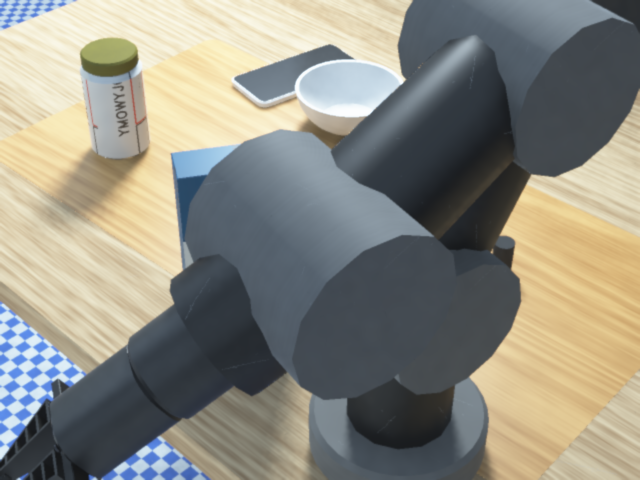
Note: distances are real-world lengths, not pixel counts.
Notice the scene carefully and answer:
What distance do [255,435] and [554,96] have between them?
364mm

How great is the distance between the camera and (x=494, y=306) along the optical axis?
0.682 meters

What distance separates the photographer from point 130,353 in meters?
0.563

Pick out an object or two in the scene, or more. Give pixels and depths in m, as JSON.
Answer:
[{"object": "phone", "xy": [283, 75], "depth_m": 1.217}, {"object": "bowl", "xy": [343, 93], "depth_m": 1.179}]

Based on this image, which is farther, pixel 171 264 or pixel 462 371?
pixel 171 264

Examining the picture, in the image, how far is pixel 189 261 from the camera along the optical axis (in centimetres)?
82.9

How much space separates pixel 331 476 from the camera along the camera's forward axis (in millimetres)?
769

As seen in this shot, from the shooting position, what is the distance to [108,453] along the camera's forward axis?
569mm

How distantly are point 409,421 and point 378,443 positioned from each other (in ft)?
0.112

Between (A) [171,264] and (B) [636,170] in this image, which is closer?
(A) [171,264]

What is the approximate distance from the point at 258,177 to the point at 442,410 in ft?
0.911

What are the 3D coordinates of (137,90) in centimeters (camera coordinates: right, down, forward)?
(-18.2, -14.9, 105.7)

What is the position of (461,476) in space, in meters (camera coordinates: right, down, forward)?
(0.101, 0.169, 0.758)

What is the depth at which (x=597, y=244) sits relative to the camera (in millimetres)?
994

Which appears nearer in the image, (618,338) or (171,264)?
(618,338)

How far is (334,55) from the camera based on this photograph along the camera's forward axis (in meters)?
1.254

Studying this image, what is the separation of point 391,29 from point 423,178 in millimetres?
796

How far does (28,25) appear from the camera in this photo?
1327 millimetres
